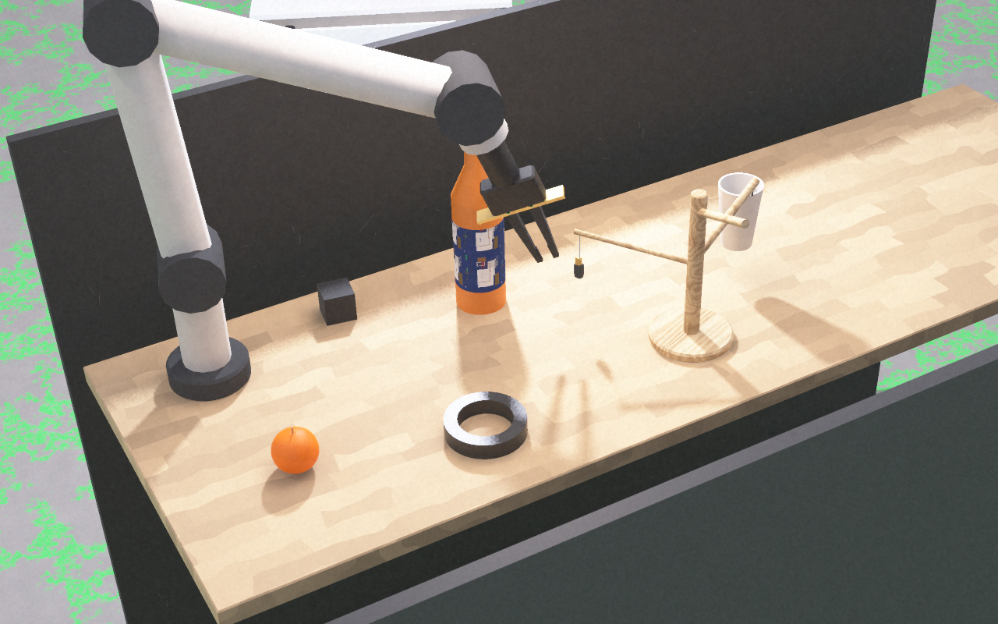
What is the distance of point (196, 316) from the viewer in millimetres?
2018

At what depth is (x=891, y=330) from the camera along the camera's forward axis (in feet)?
7.118

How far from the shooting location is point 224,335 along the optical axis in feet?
6.780

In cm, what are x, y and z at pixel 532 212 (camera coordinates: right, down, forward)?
(4.6, -13.7, 205.6)

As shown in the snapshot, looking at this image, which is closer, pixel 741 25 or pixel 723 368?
pixel 723 368

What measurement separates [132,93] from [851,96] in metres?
1.507

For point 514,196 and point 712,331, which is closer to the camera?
point 514,196

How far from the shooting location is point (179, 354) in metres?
2.109

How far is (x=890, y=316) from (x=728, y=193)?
12.05 inches

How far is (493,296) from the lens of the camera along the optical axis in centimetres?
221.4

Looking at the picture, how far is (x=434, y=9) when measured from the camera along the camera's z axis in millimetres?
3547

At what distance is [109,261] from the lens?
2.210 m

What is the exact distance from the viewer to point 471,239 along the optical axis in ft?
7.057

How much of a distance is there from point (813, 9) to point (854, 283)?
24.83 inches

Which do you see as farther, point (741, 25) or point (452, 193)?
point (741, 25)

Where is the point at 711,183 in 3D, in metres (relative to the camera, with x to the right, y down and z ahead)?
(0.359, -0.217, 2.520)

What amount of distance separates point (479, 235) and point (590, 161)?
49.5 cm
